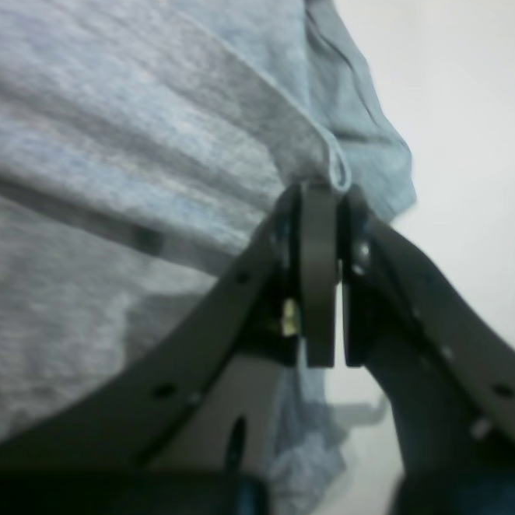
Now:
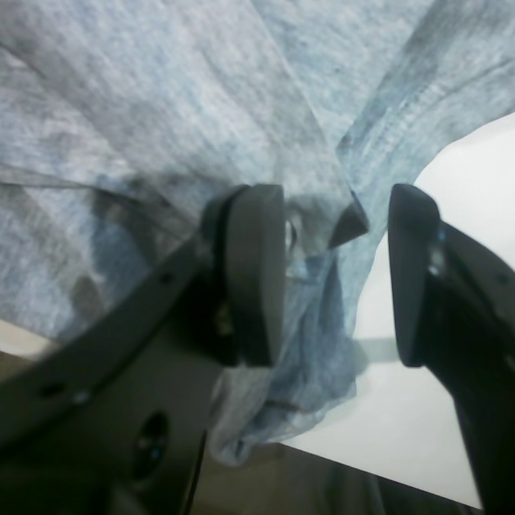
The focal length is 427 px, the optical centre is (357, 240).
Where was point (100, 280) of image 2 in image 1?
hidden
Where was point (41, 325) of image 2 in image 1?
hidden
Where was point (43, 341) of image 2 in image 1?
hidden
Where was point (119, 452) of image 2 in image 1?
on the gripper
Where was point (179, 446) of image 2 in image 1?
on the gripper
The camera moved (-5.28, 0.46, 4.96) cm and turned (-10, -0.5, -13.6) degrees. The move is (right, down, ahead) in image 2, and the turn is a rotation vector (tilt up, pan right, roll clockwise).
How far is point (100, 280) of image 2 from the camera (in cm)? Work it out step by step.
Match in image 1: hidden, so can't triangulate
Depth by eye ≈ 13.9 cm
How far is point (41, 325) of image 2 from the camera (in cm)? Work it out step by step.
Match in image 1: hidden, so can't triangulate
Depth by eye ≈ 15.4 cm
